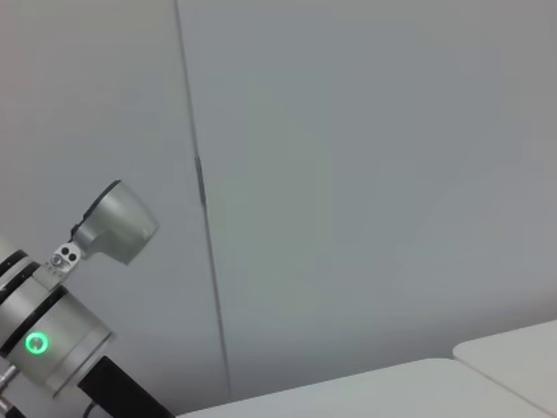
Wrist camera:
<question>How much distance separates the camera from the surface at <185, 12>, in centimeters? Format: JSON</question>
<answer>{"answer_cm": 71.3}</answer>
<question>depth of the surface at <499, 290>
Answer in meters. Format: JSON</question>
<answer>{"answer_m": 0.854}</answer>
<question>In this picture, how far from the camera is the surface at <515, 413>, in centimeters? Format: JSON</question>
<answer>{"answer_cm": 65.2}</answer>
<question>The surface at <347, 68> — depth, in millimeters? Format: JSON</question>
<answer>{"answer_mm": 762}</answer>
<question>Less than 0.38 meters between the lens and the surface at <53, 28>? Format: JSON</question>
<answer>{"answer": false}</answer>
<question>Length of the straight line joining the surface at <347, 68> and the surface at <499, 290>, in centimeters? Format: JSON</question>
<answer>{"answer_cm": 29.1}</answer>
